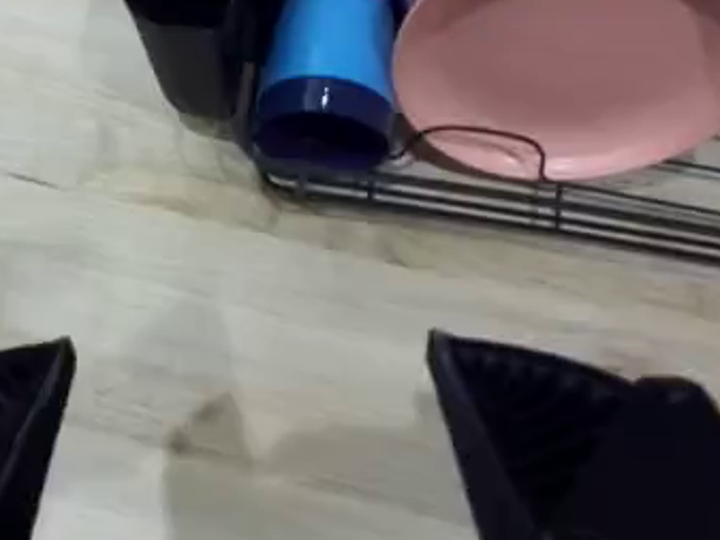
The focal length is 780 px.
<question>In three-dimensional space, how far apart are the rack at [659, 229] and pixel [624, 144]?
(A) 13.3 centimeters
(B) 7.2 centimeters</question>
<answer>B</answer>
<question>camera to pixel [71, 302] distance pls
(A) 30.3 centimeters
(B) 43.9 centimeters</question>
<answer>B</answer>
<question>Checking: how far is the rack at [659, 229] from my camera right now?
(A) 24.9 centimeters
(B) 101.7 centimeters
(C) 50.3 centimeters
(D) 205.6 centimeters</question>
<answer>C</answer>
<question>Calculate the distance from pixel [71, 302] to pixel [165, 293].
(A) 9.8 centimeters
(B) 5.5 centimeters</question>
<answer>B</answer>
<question>What's the depth to pixel [248, 154]?
(A) 223.1 centimeters
(B) 133.3 centimeters
(C) 47.6 centimeters
(D) 79.6 centimeters</question>
<answer>C</answer>
